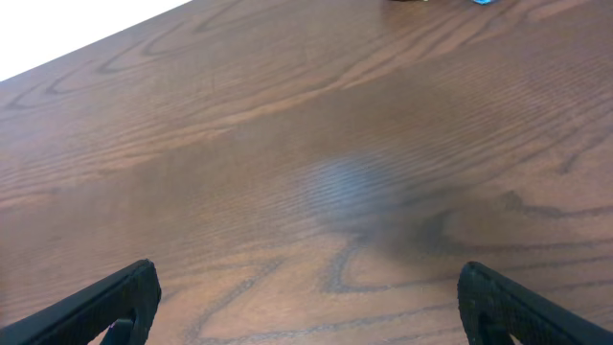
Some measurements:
### Can you tell how far point column 497, row 163 is from the camera (centimetres)? Roughly is fine. Number only.
29

### What's the depth to point column 283, row 240 (centimetres)? Roughly is fine. Number only.
31

### Compare the depth of point column 501, row 230 and point column 316, row 164. Which is farther?
point column 316, row 164

### Identify whichever of point column 261, row 302 and point column 476, row 312 lies farther from the camera.
point column 261, row 302

### So how far away from us is point column 540, row 172 in this picture (centimetres)? Roughly is fine. Number only.
27

### Point column 497, row 163 to point column 316, row 164, how far (centimetres)? Roughly is fine. Number only.
17

